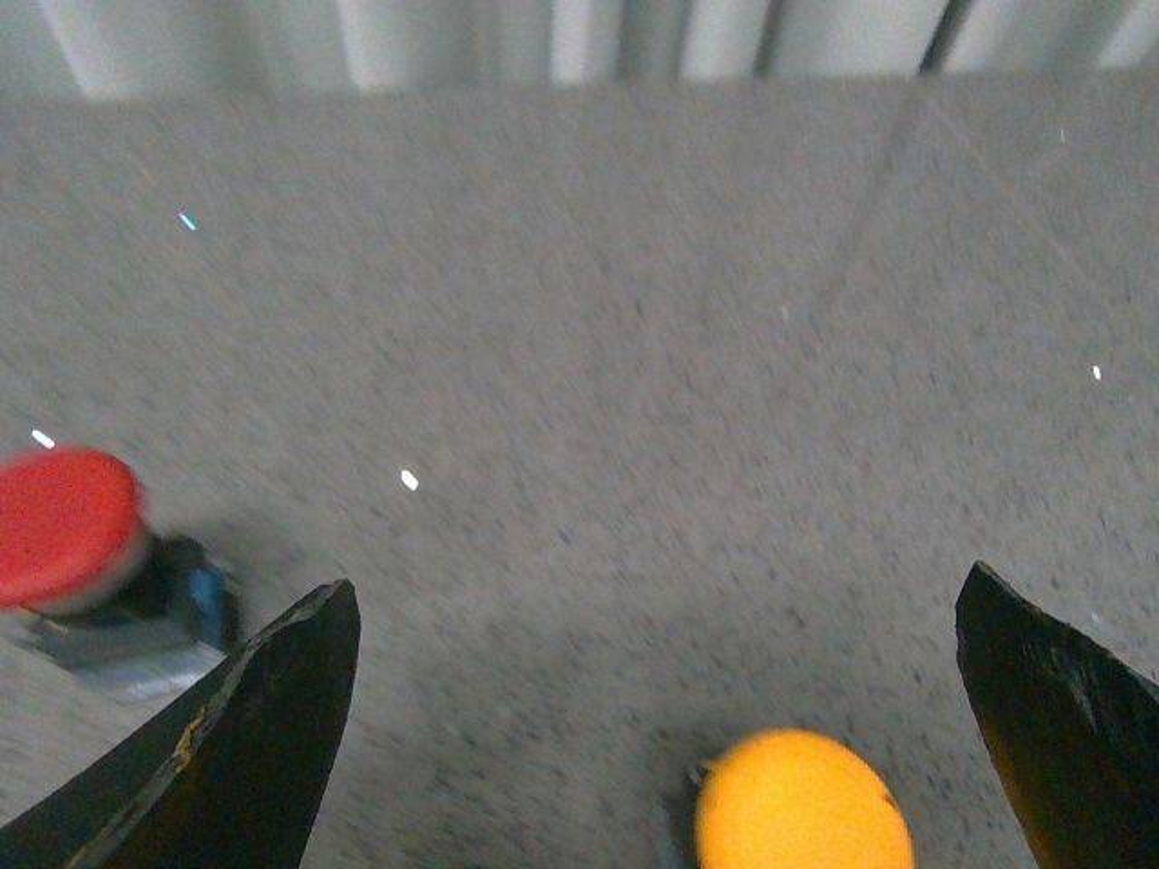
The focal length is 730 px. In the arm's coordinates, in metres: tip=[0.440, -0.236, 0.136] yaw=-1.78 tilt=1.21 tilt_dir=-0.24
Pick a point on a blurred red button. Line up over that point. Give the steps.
Blurred red button: pixel (64, 527)
Going straight down, the gripper lands at: (567, 799)
Error right in the picture ≈ -0.110 m
Error up in the picture ≈ 0.031 m
Picture right, in the arm's axes = (cos(yaw), sin(yaw)) = (cos(-1.78), sin(-1.78)) = (-0.208, -0.978)
Picture up, in the arm's axes = (-sin(yaw), cos(yaw)) = (0.978, -0.208)
Move = error right × picture right + error up × picture up = -0.110 × (-0.208, -0.978) + 0.031 × (0.978, -0.208) = (0.053, 0.101) m
Goal = tip + move = (0.440, -0.236) + (0.053, 0.101) = (0.493, -0.135) m
Distance to move = √(0.053² + 0.101²) = 0.114 m
Lined up before the move (within 0.02 m)? 0.114 ≥ 0.02, so no
